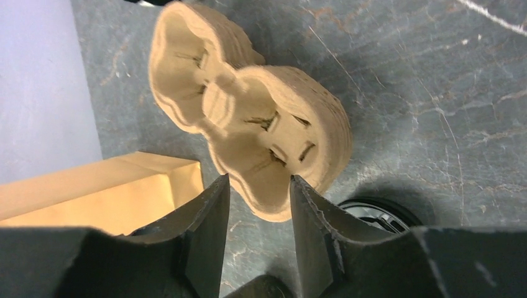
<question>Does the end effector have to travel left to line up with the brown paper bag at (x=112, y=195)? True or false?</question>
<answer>True.</answer>
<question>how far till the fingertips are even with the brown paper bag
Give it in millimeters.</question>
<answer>About 71 mm.</answer>
